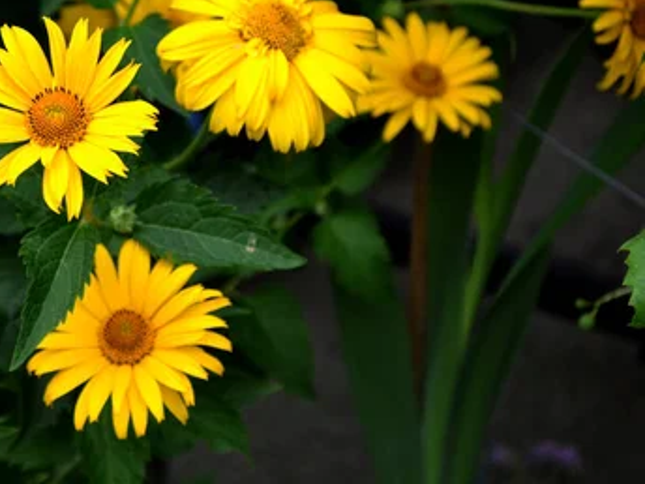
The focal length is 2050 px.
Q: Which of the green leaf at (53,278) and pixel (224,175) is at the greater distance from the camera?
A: pixel (224,175)
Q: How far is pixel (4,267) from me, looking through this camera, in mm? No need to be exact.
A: ~658mm
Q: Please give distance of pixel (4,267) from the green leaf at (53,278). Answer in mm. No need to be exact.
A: ~120mm
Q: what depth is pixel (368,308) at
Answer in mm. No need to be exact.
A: ~714mm
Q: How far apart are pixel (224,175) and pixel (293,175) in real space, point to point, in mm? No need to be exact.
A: ~22mm
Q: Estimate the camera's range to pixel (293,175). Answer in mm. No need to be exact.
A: ~653mm
